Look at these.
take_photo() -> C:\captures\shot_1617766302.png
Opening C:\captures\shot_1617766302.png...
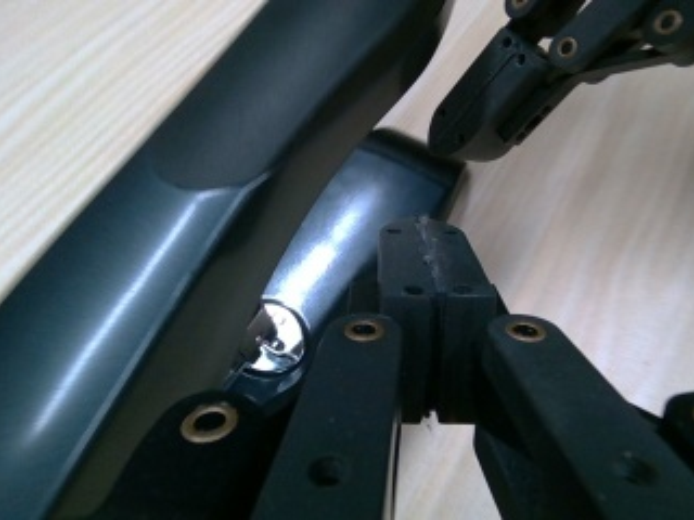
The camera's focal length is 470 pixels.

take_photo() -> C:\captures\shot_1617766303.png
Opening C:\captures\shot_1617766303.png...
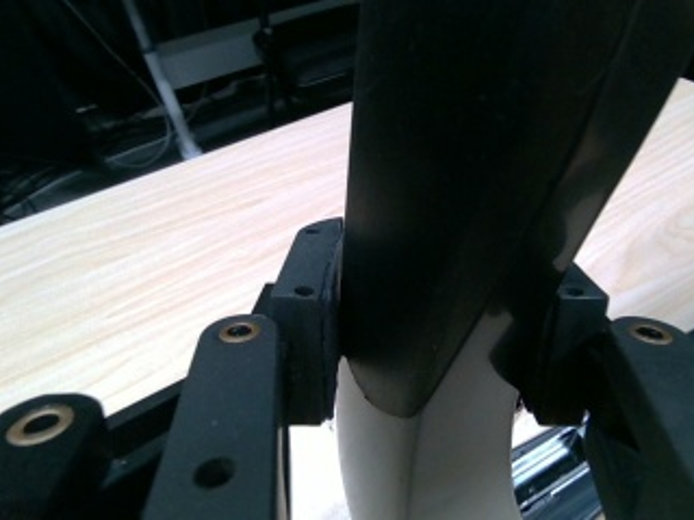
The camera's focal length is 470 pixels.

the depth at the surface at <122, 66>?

1722mm

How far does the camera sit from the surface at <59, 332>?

342mm

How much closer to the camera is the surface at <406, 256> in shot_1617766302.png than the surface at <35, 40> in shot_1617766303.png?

1161mm

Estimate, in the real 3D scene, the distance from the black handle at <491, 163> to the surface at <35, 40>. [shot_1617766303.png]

1548mm

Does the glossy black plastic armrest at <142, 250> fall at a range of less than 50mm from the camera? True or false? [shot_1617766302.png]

false

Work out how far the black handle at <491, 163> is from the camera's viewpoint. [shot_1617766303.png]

55mm

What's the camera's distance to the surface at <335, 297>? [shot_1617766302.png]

157mm

